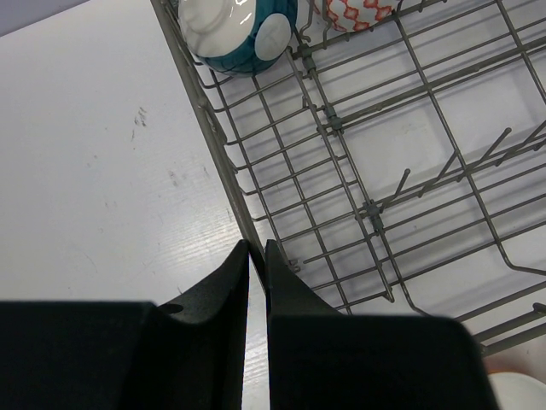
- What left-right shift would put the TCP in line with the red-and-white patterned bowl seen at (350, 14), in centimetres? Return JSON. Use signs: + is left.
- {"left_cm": -7.7}
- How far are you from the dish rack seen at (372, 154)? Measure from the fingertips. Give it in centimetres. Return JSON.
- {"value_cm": 27.9}
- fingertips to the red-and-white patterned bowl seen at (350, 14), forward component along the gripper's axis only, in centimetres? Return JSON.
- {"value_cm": 26.1}
